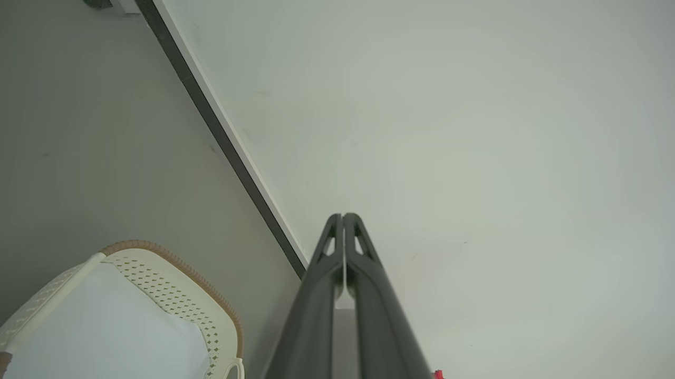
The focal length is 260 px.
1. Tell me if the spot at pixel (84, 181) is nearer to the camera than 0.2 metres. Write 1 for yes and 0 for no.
0
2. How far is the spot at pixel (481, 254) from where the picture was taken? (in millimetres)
795 millimetres
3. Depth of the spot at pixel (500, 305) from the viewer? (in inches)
34.8 inches
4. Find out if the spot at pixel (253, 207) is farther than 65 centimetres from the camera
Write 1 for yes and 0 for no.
1
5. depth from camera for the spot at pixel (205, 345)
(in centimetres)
47.3 centimetres
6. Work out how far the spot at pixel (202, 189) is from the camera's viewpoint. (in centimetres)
64.5 centimetres
